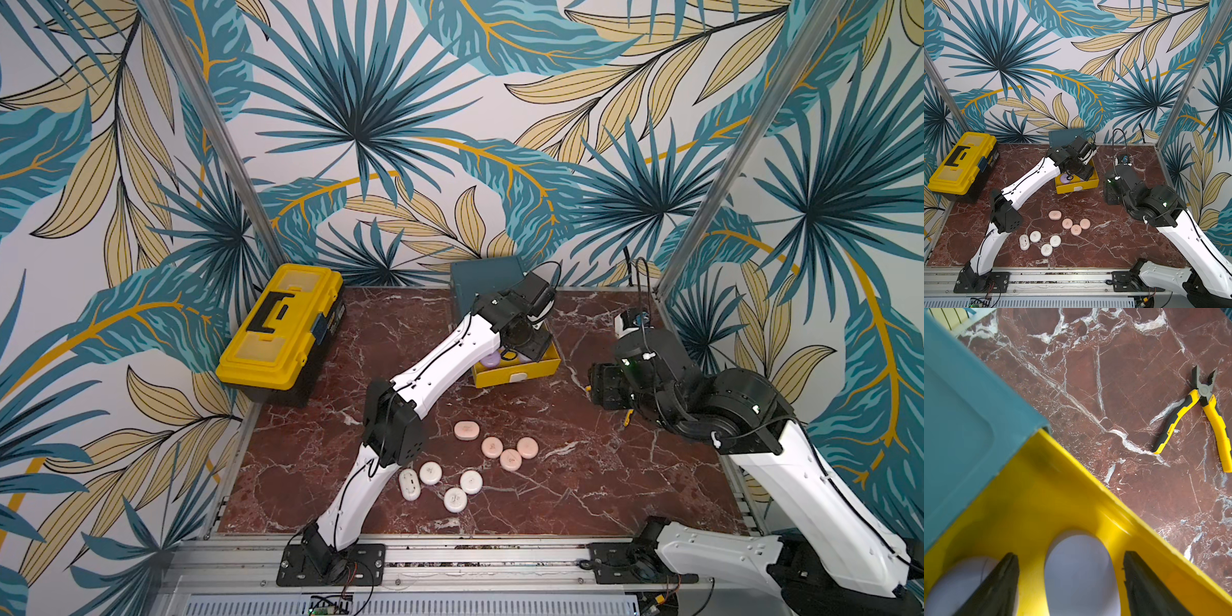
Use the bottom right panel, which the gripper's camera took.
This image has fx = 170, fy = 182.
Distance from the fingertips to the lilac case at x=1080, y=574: 9 millimetres.
